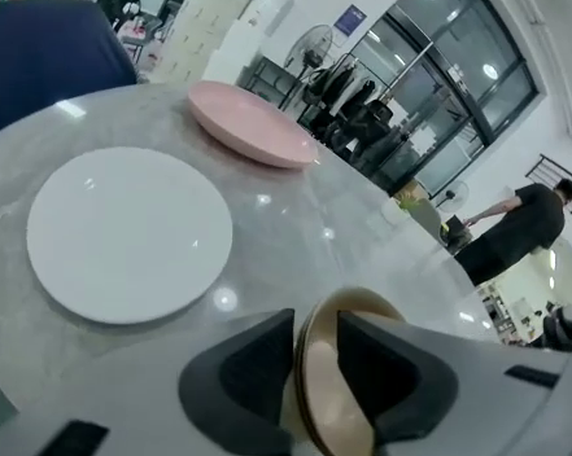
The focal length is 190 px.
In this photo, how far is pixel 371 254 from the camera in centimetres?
28.9

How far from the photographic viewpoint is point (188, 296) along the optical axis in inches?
4.60

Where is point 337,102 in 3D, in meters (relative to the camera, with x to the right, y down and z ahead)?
(0.717, -1.846, 2.479)

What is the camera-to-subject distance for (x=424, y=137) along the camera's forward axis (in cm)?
300.4

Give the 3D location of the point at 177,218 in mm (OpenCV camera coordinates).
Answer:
(-86, -7, 148)

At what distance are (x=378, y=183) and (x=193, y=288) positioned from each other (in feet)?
14.048

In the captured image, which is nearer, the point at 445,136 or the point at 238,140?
the point at 238,140

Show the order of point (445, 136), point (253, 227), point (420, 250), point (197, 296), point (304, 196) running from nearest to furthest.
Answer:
1. point (197, 296)
2. point (253, 227)
3. point (304, 196)
4. point (420, 250)
5. point (445, 136)

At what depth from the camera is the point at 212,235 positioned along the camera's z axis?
15.4 cm

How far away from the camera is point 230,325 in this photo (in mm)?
128

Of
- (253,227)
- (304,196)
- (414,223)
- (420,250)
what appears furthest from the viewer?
(414,223)

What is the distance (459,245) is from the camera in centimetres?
326.9

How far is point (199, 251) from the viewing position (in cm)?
14.1

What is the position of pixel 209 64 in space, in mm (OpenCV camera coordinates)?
(-1126, -2202, 2137)

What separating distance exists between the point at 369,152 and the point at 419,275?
12.025 feet

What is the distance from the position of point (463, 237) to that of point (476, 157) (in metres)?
1.844

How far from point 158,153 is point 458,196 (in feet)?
15.620

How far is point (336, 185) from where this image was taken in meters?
0.389

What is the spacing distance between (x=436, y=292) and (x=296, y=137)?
44.6 centimetres

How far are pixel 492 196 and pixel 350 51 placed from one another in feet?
14.499

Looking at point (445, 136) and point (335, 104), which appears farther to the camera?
point (445, 136)

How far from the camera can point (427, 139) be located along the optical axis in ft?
9.861
